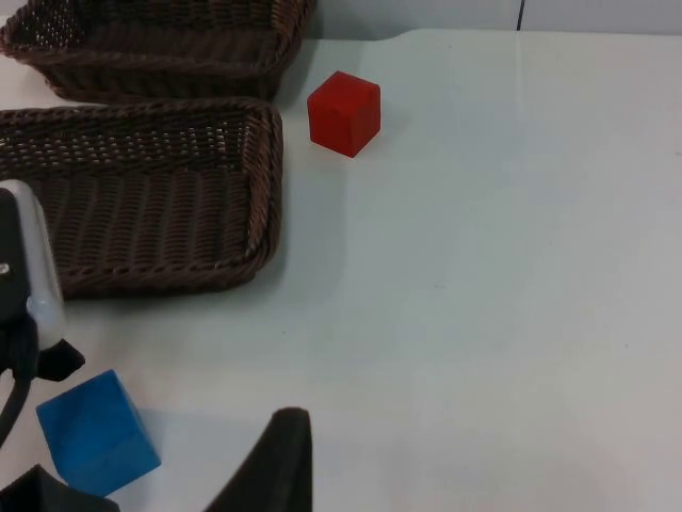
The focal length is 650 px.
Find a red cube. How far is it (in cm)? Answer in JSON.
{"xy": [343, 112], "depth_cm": 55.9}
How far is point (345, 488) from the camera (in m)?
0.395
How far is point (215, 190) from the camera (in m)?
0.553
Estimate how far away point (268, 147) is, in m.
0.515
